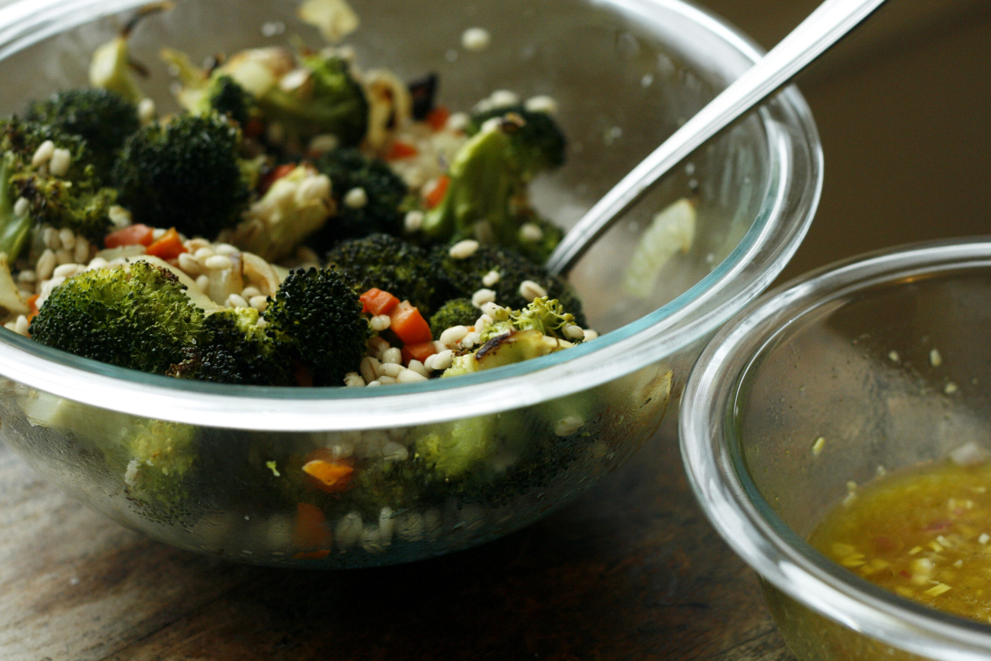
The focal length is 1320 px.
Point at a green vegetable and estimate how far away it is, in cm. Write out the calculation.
Pixel: (122, 317)
Opposite edges: (35, 317), (203, 321)
Size in the image = sqrt((203 - 35)^2 + (321 - 317)^2) = 168 px
Real size ≈ 4.2 cm
Depth = focal length * real size / size in the image = 1320 * 4.2 / 168 = 33.0 cm
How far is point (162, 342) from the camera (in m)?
0.33
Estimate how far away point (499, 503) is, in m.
0.33
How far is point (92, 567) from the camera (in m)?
0.37
